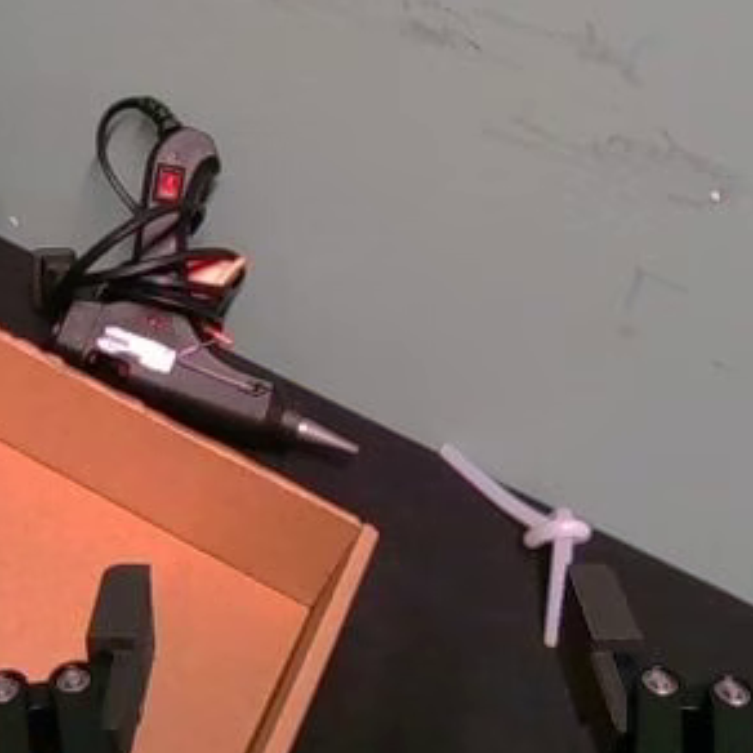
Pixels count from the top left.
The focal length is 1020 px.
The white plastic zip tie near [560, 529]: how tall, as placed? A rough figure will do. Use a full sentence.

As it sits, the white plastic zip tie near [560, 529] is 23 millimetres tall.

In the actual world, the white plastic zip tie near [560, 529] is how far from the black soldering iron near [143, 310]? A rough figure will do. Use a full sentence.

The segment joining the white plastic zip tie near [560, 529] and the black soldering iron near [143, 310] has a length of 180 millimetres.

